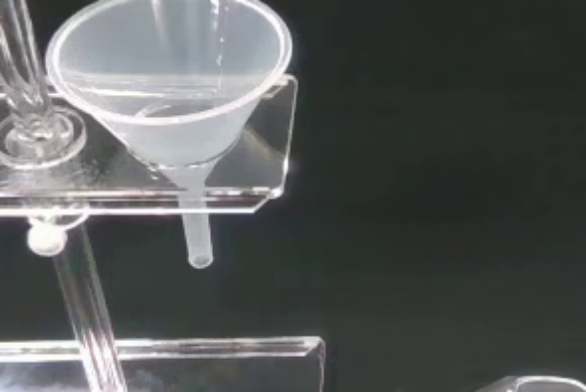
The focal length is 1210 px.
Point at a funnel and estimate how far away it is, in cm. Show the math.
Pixel: (170, 76)
Edge pixels: (128, 150), (286, 26)
Size in pixels = √((286 - 128)² + (150 - 26)²) = 201 px
Real size ≈ 7.5 cm
Depth = focal length × real size / size in pixels = 1210 × 7.5 / 201 = 45.1 cm
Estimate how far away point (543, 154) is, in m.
0.758
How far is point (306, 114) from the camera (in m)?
0.785
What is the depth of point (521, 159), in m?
0.755
